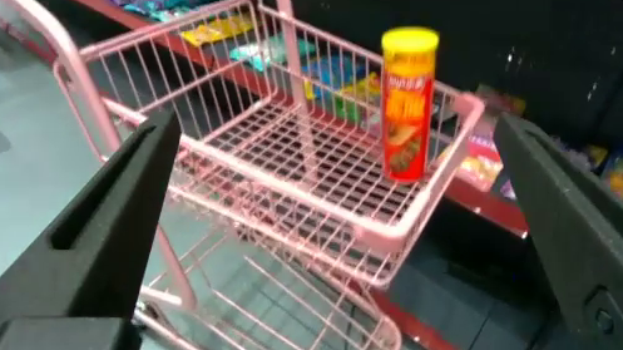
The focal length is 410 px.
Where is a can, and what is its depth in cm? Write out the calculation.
Location: (406, 106)
Endpoints: (382, 104), (431, 104)
Size in the image = 431 - 382 = 49 px
True size ≈ 6.1 cm
Depth = focal length × true size / size in the image = 410 × 6.1 / 49 = 51.0 cm
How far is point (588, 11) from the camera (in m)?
0.754
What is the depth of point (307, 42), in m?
1.129
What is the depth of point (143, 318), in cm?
96.3
